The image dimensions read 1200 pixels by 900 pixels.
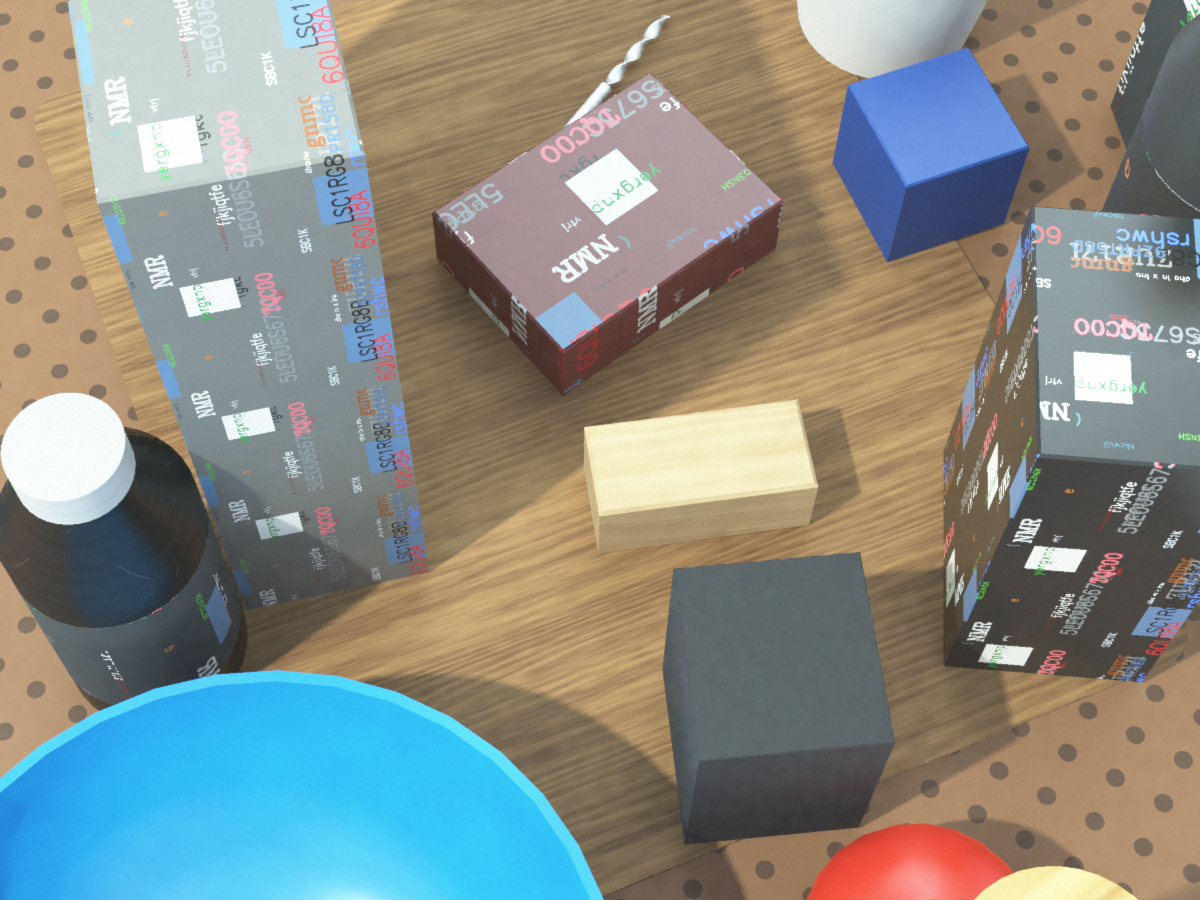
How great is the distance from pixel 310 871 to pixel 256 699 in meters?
0.059

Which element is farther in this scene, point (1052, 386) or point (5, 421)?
point (5, 421)

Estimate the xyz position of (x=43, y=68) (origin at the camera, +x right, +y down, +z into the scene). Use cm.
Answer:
(-19.6, -13.5, 69.3)

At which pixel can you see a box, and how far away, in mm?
(606, 231), 628 mm

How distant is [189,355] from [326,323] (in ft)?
0.109

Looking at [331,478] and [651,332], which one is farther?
[651,332]

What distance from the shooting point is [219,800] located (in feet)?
1.778

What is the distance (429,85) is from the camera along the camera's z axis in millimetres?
690

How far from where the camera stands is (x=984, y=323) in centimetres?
64.7

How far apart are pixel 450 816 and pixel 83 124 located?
0.293m

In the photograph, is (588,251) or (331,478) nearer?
(331,478)

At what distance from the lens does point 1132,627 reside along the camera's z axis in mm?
553

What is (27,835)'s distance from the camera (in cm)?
51.7

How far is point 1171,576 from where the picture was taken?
52.2 cm

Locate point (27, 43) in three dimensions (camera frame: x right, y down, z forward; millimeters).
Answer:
(-204, -145, 698)

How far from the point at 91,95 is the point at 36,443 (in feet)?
0.329

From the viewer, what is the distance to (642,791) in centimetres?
57.1

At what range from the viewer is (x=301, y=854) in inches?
21.57
